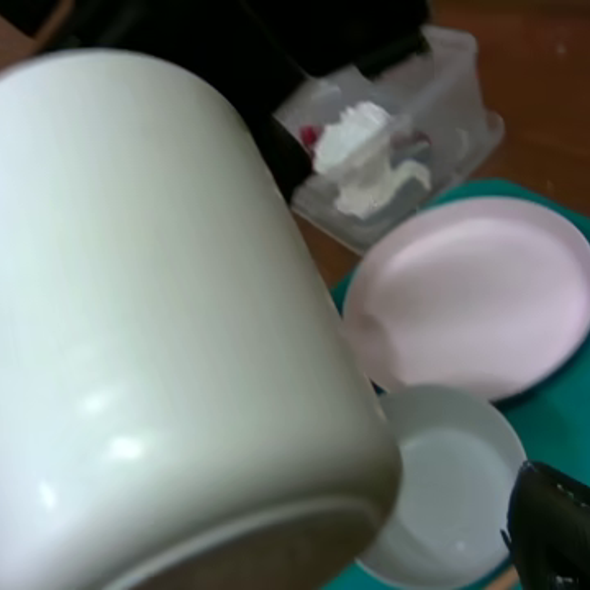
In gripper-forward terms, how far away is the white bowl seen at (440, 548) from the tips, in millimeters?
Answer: 156 millimeters
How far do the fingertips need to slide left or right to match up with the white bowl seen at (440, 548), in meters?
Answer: 0.111 meters right
